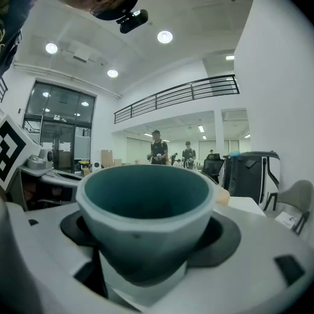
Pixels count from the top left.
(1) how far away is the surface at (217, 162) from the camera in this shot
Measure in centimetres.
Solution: 198 cm
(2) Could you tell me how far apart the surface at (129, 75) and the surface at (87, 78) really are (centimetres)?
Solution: 233 cm
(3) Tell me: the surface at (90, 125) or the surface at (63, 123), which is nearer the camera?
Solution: the surface at (63, 123)
